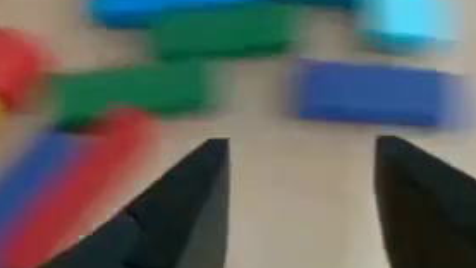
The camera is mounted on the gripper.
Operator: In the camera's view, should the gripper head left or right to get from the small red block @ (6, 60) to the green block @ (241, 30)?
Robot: Right.
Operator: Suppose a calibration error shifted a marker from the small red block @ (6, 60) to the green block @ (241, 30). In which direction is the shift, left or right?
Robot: Right.
